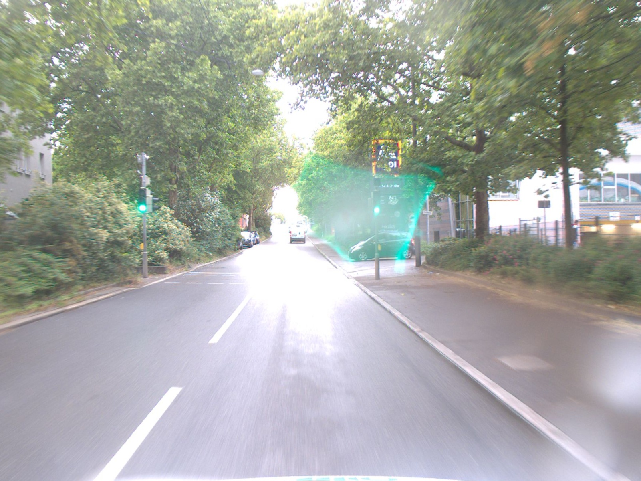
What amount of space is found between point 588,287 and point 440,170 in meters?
11.0

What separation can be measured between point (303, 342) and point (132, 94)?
65.2ft

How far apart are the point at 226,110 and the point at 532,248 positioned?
20686 mm

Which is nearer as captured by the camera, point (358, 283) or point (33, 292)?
point (33, 292)

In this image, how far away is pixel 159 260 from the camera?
84.1ft

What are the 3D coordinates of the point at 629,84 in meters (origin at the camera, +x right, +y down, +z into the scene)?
(7.85, -3.77, 16.47)

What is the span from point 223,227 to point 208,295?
82.0 ft

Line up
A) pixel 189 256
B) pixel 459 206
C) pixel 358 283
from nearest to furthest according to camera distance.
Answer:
pixel 358 283 → pixel 189 256 → pixel 459 206

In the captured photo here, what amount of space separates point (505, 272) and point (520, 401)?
1278 cm

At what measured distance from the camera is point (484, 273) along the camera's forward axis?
65.8 feet

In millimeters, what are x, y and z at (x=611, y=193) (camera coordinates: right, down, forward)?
(21268, -3279, 47496)

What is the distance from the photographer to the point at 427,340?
9920mm

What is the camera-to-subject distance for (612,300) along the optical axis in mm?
11989

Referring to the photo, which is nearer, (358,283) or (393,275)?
(358,283)

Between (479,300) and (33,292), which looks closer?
(33,292)

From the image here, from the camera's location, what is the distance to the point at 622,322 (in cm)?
1046

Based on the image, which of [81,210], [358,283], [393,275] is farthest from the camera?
[393,275]

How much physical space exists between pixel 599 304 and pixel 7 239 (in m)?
12.9

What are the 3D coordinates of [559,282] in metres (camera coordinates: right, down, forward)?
(5.17, 0.87, 14.05)

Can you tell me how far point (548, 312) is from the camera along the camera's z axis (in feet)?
40.0

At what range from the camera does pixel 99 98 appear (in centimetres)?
3656

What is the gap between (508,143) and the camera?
1715 cm

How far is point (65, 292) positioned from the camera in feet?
46.2
